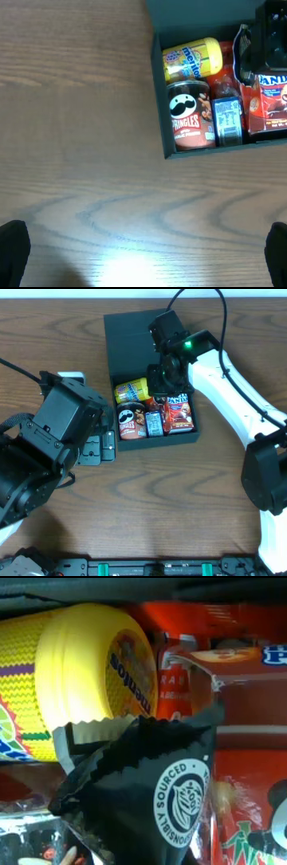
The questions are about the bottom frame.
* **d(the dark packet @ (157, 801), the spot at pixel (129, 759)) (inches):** 0.4
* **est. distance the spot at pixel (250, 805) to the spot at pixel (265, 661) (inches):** 1.4
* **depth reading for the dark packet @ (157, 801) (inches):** 2.8
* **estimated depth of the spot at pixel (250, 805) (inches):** 3.6
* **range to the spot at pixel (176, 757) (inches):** 2.9
